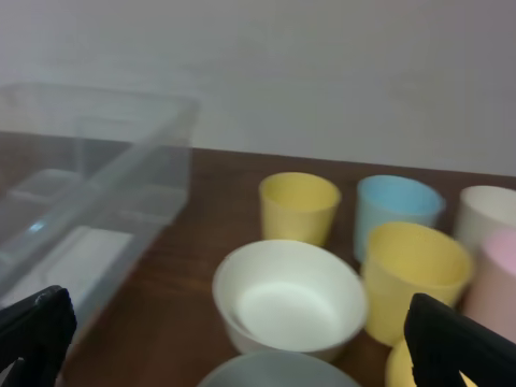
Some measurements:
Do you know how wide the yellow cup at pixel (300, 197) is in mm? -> Approx. 67 millimeters
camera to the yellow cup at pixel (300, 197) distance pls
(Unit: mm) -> Approx. 379 millimeters
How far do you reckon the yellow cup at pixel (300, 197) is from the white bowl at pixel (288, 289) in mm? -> Approx. 101 millimeters
